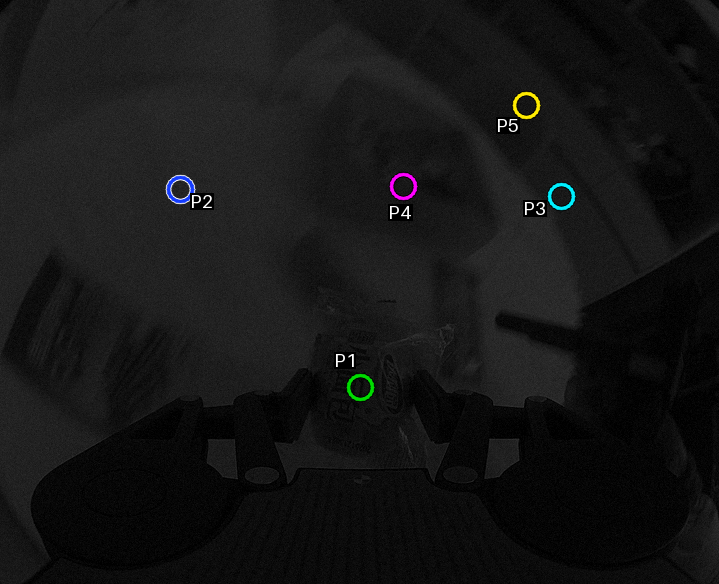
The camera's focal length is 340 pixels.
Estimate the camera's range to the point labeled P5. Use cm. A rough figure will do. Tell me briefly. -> 85 centimetres or so.
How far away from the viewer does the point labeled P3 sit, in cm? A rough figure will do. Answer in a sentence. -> Its depth is about 114 centimetres.
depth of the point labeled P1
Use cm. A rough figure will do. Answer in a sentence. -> The depth is 12 centimetres.
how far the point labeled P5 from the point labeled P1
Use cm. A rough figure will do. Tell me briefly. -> Approximately 110 centimetres.
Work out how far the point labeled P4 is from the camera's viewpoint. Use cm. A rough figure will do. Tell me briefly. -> 31 centimetres or so.
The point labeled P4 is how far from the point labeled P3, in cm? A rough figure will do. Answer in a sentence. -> It comes to 117 centimetres.
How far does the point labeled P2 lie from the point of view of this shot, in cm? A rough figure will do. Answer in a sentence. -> It's roughly 26 centimetres from the lens.
